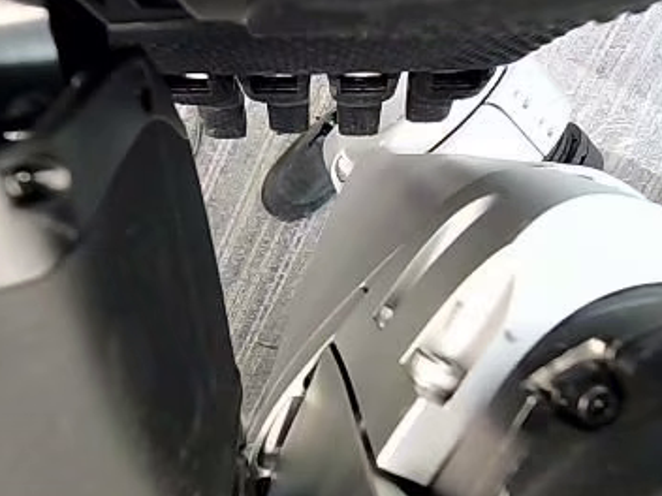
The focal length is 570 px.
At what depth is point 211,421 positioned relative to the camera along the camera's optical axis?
0.06 m

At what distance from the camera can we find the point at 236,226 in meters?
0.62

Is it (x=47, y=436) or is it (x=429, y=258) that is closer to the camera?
(x=47, y=436)

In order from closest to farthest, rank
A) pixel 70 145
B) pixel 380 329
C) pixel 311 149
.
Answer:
pixel 70 145 < pixel 380 329 < pixel 311 149

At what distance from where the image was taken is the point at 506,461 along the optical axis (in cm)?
10.0

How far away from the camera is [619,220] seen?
129 mm

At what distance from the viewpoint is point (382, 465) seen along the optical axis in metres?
0.11

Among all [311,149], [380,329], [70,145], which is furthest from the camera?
[311,149]

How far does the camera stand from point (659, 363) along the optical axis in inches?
3.98

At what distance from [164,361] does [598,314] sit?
3.82 inches

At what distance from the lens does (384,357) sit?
13.3 cm

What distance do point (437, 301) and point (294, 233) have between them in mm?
493

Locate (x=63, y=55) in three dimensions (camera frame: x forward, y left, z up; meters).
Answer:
(0.050, 0.024, 0.017)

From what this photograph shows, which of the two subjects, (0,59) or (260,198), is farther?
(260,198)

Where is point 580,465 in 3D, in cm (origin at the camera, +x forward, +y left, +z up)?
(9.4, -4.0, -3.5)

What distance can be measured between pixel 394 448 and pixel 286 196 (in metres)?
0.49

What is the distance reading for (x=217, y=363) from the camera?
0.07 metres

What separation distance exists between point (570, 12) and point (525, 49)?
37mm

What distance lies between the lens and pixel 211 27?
0.226ft

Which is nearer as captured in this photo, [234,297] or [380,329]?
[380,329]

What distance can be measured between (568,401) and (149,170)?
0.08 m

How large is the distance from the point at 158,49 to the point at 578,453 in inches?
3.52

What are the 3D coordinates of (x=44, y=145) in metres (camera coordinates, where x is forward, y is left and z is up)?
(0.042, 0.021, 0.008)
